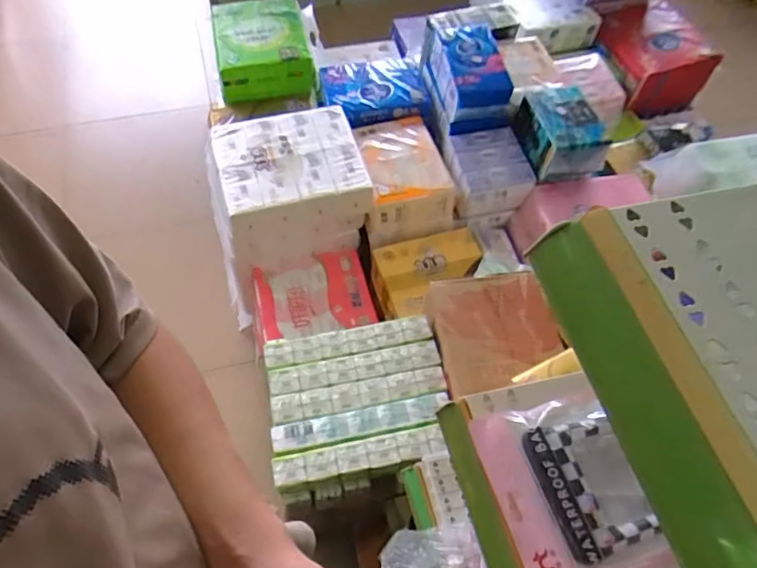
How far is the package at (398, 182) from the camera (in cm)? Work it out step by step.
Edge pixels: (390, 121), (416, 237)
Physical size: about 31.8 cm
Apparent size = sqrt((416 - 390)^2 + (237 - 121)^2) = 119 px
Focal length: about 520 px
Distance from the camera = focal length * physical size / apparent size = 520 * 31.8 / 119 = 139.0 cm
